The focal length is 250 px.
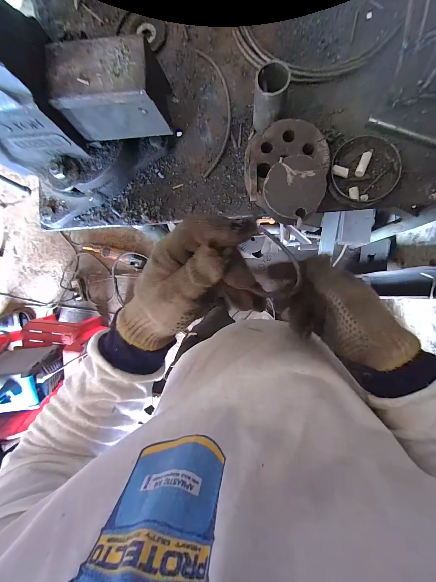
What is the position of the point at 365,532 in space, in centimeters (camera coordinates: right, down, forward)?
(8.9, 14.6, 14.8)

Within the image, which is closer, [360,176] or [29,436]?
[29,436]

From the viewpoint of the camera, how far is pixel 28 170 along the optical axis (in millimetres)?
355

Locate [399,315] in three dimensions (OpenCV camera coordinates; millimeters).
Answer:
(727, 98, 984)

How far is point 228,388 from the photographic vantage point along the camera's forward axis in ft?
0.779

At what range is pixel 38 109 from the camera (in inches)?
9.86

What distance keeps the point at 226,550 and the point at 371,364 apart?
206 mm

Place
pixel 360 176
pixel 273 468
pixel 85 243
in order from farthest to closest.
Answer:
pixel 85 243 → pixel 360 176 → pixel 273 468

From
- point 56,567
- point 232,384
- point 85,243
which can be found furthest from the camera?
point 85,243

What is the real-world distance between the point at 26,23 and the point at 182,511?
0.438m

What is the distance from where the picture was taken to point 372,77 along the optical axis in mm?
343

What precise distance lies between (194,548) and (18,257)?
5.713ft

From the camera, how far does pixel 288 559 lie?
135 millimetres

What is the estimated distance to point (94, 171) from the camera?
0.345m

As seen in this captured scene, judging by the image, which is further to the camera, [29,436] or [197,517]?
[29,436]

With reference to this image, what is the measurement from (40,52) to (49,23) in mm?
261

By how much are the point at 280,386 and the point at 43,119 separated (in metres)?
0.371

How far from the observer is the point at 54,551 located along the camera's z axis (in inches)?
5.35

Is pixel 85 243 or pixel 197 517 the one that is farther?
pixel 85 243

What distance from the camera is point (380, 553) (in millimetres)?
139

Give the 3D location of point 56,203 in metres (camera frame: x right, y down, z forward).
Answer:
(-0.253, -0.138, 0.384)

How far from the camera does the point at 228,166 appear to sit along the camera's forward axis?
1.228ft

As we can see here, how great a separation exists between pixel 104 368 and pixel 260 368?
0.508 ft
